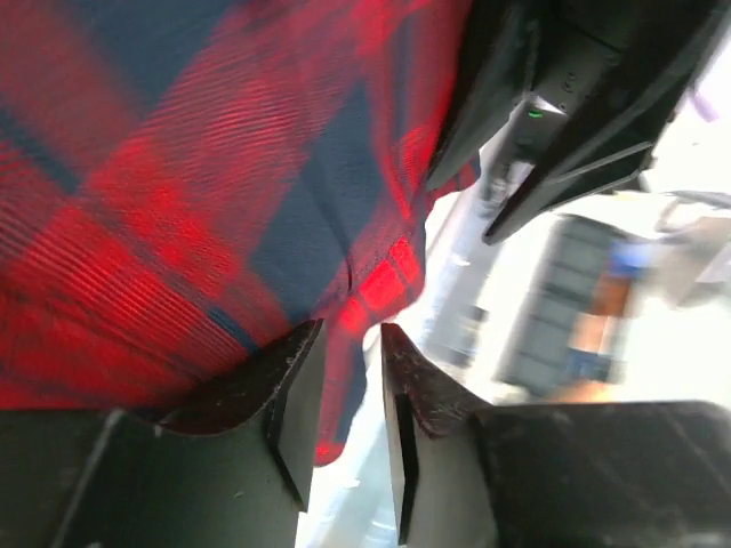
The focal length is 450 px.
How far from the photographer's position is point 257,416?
2.87 inches

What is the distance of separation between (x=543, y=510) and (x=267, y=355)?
88 millimetres

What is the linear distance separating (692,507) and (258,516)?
0.061 meters

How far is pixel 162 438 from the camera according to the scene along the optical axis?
0.137ft

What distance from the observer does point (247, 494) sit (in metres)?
0.063

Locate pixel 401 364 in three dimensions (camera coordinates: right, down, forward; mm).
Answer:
(8, 19, 103)

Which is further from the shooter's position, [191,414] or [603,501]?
[191,414]

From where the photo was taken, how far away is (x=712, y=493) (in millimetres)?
31

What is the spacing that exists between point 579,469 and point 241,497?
47mm

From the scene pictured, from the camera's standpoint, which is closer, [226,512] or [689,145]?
[226,512]

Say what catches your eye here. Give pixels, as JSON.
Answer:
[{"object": "plaid cloth", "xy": [173, 206]}]

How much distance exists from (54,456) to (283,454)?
0.053 m

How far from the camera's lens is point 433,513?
59 millimetres

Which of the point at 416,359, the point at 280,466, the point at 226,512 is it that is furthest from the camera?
the point at 416,359

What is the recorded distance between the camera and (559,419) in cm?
3.4

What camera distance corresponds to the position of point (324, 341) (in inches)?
5.97

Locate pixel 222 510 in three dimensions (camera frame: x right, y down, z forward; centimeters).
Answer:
(-1.9, 3.0, 5.8)

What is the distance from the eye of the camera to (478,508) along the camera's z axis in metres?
0.037
